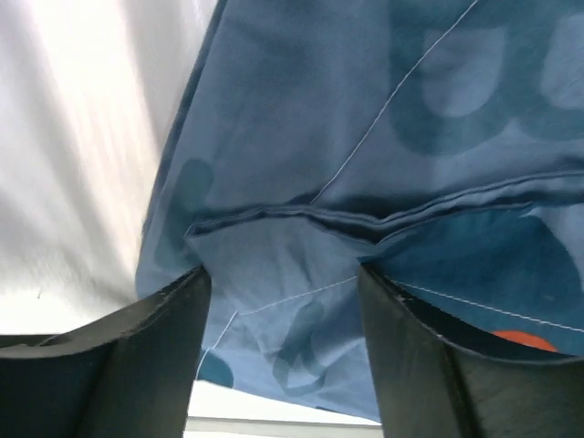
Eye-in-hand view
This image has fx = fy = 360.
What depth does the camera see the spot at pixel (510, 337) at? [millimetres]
127 mm.

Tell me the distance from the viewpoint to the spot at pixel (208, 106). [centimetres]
10.0 cm.

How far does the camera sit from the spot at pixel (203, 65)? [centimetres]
9.5 cm.

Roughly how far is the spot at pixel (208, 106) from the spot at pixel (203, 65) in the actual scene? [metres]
0.011 m.

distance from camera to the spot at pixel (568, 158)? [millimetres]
108 mm.

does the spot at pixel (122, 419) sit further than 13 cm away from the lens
No.

